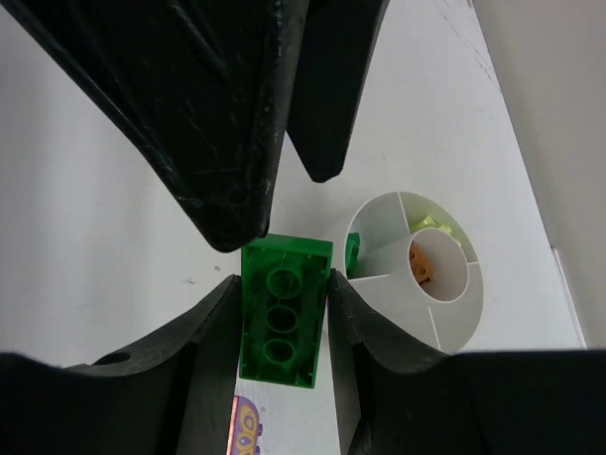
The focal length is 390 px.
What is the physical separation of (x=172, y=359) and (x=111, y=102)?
51 millimetres

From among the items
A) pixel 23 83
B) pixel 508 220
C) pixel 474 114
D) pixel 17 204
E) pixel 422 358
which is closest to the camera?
pixel 422 358

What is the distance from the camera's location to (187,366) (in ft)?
0.248

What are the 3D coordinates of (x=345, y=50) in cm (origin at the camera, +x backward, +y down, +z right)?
(-14.3, -6.5, 1.6)

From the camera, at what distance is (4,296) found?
0.285 m

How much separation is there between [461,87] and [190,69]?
2.050ft

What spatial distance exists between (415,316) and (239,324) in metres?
0.239

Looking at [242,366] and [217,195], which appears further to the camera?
[242,366]

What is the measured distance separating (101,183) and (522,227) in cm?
53.8

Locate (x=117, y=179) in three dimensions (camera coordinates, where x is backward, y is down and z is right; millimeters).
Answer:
(-348, -43, -166)

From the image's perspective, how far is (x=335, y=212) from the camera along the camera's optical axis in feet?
1.422

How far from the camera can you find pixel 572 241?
57.6cm

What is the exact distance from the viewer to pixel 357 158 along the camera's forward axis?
472 mm

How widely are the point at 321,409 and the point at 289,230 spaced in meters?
0.173

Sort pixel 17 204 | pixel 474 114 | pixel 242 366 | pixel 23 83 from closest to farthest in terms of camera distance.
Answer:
pixel 242 366, pixel 17 204, pixel 23 83, pixel 474 114

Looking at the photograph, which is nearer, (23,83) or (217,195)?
(217,195)

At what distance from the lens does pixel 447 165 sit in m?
0.536

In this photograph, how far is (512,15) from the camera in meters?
0.660

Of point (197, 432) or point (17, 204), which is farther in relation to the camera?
point (17, 204)

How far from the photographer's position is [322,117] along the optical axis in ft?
0.516

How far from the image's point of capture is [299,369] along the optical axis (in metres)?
0.154

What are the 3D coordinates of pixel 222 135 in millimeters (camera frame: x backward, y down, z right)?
(-77, -18, -16)

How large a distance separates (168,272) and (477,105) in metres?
0.525
